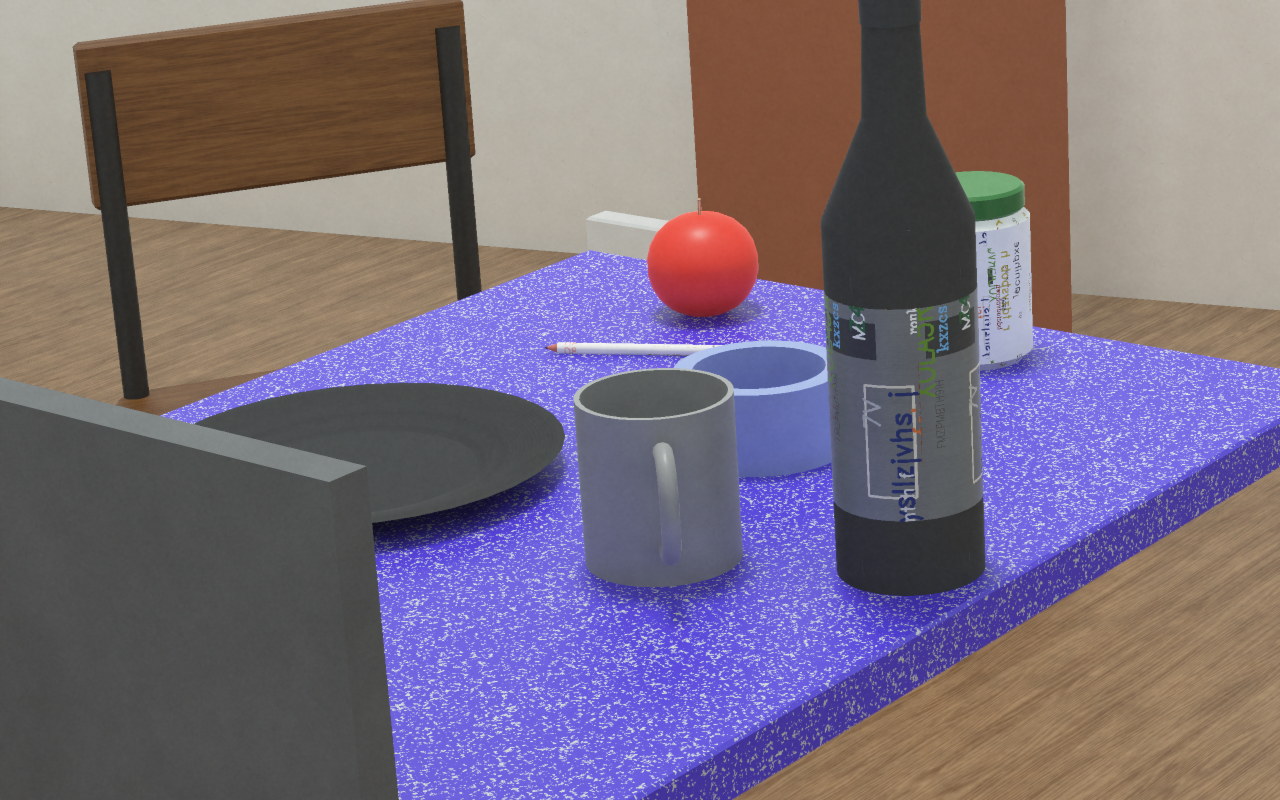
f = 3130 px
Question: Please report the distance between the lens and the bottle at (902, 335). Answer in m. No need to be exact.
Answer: 1.5 meters

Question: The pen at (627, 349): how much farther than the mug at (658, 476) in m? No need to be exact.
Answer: 0.4 meters

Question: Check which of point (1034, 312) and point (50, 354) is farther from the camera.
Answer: Point (50, 354)

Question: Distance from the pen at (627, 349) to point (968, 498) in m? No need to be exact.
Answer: 0.4 meters

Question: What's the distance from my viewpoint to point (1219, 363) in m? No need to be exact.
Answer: 1.9 meters

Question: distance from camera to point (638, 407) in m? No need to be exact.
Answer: 1.7 meters

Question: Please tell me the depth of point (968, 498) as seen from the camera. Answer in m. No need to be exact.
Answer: 1.6 meters

